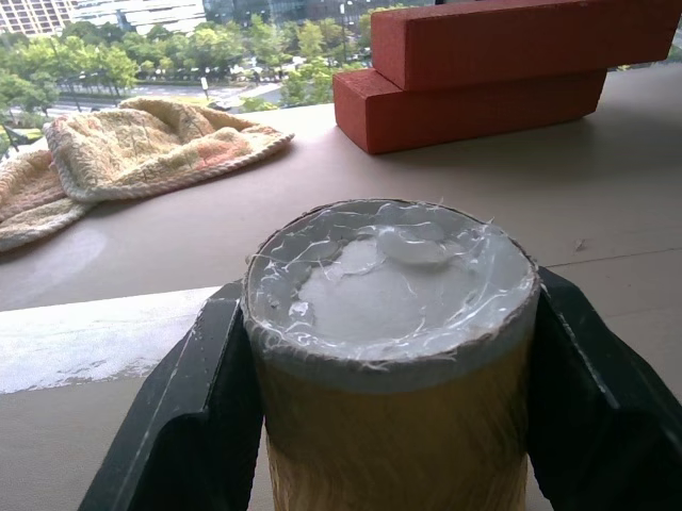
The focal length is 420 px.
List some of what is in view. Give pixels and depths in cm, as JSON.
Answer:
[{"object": "lone cup", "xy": [388, 351], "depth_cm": 6.0}]

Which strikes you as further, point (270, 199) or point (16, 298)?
point (270, 199)

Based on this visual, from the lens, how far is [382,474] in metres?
0.065

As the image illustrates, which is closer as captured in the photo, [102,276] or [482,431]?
[482,431]

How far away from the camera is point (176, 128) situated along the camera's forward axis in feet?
1.300

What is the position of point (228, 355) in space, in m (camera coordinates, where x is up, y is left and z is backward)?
(-0.015, 0.018, -0.067)

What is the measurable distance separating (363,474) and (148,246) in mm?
251

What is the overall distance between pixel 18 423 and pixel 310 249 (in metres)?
0.155

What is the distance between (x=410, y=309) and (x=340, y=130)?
0.397 m

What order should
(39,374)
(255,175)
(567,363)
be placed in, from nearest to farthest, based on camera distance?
(567,363) < (39,374) < (255,175)

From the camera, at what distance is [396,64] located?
0.332 meters

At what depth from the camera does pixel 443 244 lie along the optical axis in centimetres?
8.2

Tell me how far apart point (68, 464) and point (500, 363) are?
0.151 m

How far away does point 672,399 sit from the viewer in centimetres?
5.7

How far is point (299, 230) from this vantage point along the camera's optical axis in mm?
88

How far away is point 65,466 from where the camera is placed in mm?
141

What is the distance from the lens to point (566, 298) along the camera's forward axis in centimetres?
7.2

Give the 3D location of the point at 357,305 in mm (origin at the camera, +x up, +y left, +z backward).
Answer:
(-8, -3, -72)
